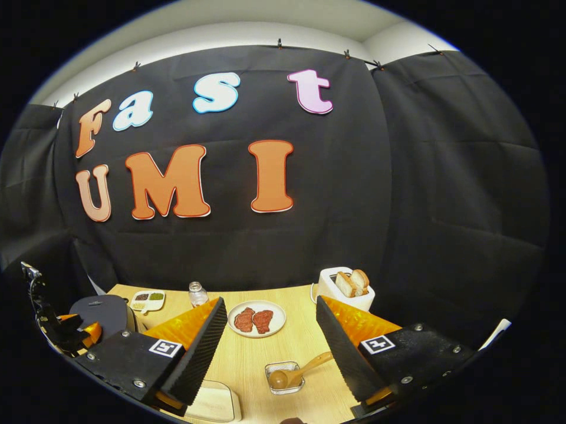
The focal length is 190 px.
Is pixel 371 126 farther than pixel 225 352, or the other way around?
pixel 371 126

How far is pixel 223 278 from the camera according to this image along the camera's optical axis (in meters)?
0.743

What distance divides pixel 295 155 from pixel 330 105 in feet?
1.025

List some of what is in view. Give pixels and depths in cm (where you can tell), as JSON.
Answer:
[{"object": "wooden table", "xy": [249, 365]}, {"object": "wire chopstick holder", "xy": [275, 388]}, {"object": "toaster", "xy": [330, 289], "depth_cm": 48.3}]

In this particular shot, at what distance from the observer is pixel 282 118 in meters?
0.642

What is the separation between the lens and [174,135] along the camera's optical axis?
572 mm

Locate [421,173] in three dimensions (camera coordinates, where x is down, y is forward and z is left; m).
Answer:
(-0.181, 0.597, -0.572)

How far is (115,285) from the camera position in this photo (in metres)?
0.606

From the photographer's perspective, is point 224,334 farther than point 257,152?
No

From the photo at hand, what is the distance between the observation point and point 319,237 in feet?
2.534

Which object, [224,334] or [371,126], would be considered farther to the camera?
[371,126]

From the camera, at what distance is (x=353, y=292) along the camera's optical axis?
0.432 m

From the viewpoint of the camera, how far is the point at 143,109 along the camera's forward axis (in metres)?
0.512

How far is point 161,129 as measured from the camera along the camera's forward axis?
1.817 ft

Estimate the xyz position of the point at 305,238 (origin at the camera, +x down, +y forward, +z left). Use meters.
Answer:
(0.122, 0.763, -0.095)

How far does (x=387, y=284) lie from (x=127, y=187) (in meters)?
1.286

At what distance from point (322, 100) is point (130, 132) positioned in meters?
0.827

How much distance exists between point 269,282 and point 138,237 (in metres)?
0.632
